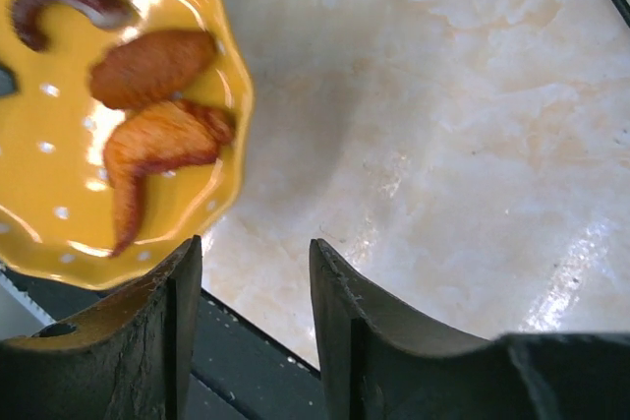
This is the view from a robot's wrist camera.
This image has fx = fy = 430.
How far is the plate at (7, 179) laterally from where the fingertips are? A rough figure will do. Tell me briefly.

15cm left.

Quick check: fingertips to the plate at (7, 179), along the approach axis, how far? A rough figure will do. Tell me briefly.

8cm from the fingertips.

